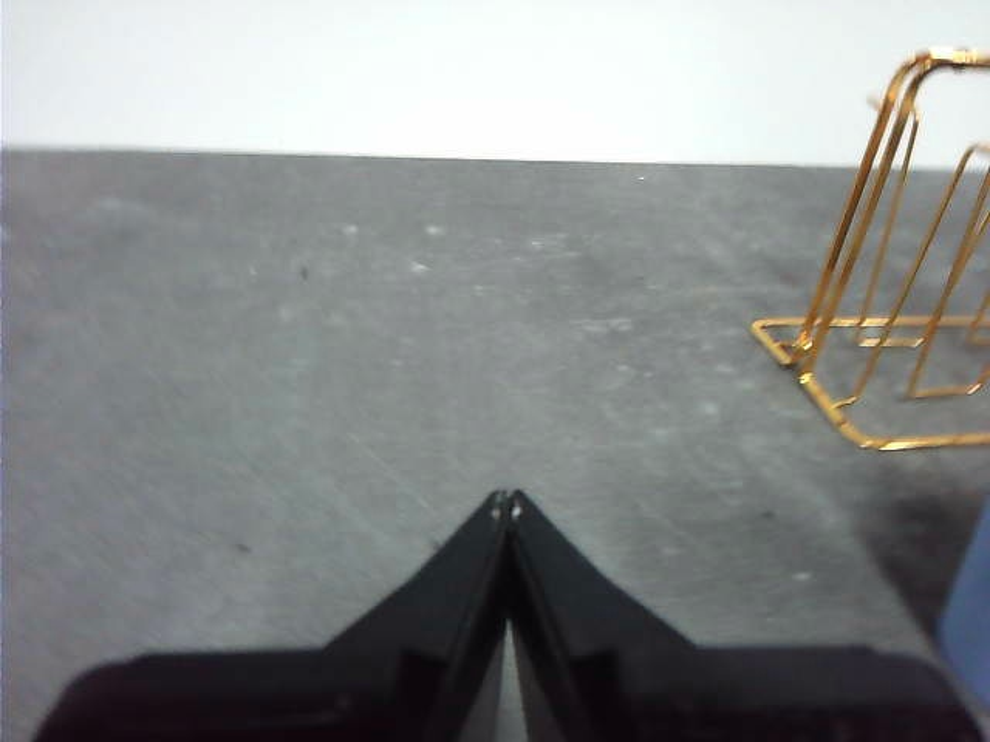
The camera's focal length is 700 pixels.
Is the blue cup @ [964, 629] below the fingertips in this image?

yes

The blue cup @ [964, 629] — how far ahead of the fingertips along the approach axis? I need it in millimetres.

about 88 mm

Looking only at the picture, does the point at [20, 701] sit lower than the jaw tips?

yes

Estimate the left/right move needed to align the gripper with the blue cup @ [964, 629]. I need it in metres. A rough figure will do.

0.16 m right

